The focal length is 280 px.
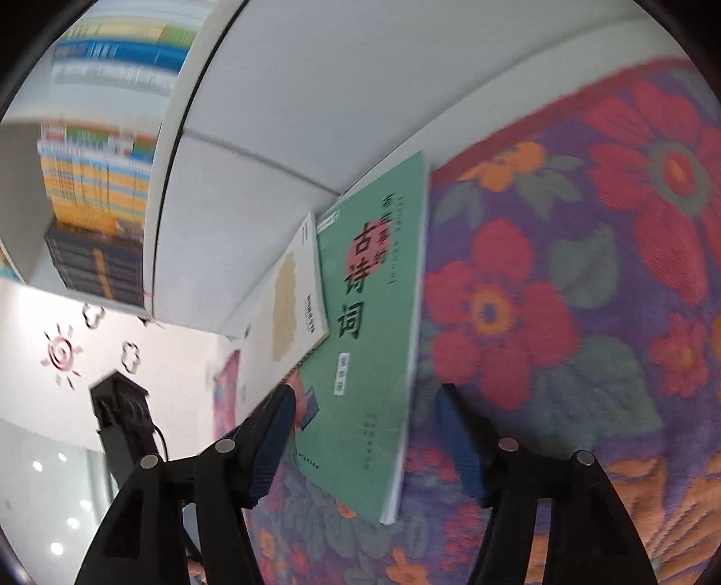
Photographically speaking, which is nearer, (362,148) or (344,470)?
(344,470)

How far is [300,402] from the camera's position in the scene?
0.19 m

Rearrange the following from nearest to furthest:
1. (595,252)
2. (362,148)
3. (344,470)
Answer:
(595,252)
(344,470)
(362,148)

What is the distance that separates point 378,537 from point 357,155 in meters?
0.29

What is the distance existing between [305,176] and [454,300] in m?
0.22

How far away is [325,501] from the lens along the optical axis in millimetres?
150

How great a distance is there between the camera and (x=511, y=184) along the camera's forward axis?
93 mm

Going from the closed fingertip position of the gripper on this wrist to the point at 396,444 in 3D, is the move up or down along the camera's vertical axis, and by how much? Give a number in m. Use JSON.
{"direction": "down", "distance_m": 0.021}

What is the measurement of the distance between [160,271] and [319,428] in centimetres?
37.3

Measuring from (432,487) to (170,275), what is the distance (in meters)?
0.45

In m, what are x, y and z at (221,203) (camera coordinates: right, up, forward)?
(-0.157, 0.129, 0.261)

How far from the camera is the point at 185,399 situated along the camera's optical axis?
1.35 metres

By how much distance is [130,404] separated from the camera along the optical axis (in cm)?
18.5

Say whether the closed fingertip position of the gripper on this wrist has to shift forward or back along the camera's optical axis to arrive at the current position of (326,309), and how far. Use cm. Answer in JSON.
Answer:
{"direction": "forward", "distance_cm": 6.1}

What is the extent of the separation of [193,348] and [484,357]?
5.796 ft

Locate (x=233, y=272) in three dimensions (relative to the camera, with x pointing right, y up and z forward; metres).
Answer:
(-0.197, 0.071, 0.385)

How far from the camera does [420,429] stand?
11.0cm

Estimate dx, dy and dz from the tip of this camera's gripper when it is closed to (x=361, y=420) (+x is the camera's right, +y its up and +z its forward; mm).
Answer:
(-2, -17, 10)

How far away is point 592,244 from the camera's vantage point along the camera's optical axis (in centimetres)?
6.5

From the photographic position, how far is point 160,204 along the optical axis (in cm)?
23.9

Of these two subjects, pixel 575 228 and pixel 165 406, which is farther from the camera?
pixel 165 406

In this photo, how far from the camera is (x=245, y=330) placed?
357mm

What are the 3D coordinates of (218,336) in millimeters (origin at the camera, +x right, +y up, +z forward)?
(-333, -40, 578)

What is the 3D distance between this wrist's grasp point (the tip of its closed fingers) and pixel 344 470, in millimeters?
53

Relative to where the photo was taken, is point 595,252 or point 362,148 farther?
point 362,148

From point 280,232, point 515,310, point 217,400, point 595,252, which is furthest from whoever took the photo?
point 217,400

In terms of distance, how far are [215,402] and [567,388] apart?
0.52 m
